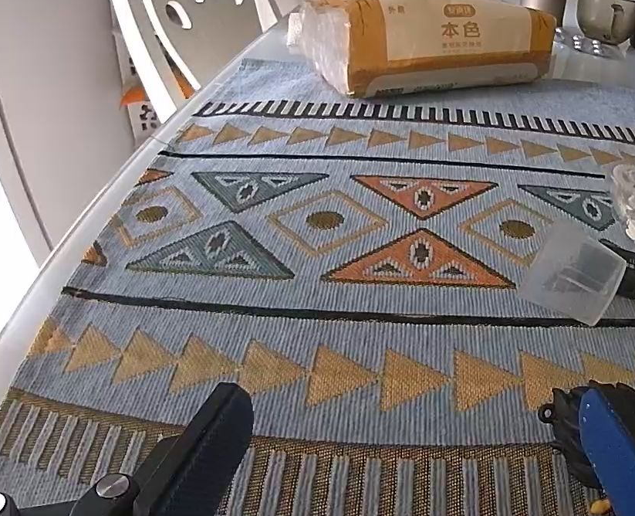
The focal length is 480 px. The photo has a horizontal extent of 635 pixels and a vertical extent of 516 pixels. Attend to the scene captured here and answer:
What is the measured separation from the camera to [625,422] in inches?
3.14

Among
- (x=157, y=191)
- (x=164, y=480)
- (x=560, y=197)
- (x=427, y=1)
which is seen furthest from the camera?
(x=427, y=1)

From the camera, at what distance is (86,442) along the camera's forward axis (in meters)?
0.150

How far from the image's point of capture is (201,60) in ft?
2.064

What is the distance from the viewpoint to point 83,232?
0.801 feet

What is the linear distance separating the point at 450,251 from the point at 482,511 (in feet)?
0.405

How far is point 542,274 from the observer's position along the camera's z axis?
18.7 centimetres

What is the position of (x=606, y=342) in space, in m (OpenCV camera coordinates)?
(0.117, 0.035, 0.166)

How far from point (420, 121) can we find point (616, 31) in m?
0.448

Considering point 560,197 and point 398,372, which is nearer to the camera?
point 398,372

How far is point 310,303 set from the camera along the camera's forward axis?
0.197 meters

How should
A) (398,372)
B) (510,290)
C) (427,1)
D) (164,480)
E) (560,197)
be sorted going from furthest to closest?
(427,1) → (560,197) → (510,290) → (398,372) → (164,480)

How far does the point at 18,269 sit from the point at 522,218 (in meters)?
1.021

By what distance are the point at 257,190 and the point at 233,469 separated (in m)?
0.184

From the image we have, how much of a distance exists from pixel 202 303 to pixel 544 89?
349 mm

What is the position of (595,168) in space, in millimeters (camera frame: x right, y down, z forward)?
(180, -61, 269)

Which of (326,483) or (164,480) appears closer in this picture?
(164,480)

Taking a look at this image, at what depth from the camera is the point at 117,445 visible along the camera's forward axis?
5.90 inches

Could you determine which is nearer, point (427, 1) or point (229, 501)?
point (229, 501)

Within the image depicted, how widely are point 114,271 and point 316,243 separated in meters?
0.101

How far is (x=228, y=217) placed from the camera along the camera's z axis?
24.6 centimetres

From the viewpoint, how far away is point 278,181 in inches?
10.58

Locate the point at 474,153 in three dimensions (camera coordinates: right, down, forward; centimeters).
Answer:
(9.9, -6.7, 28.6)
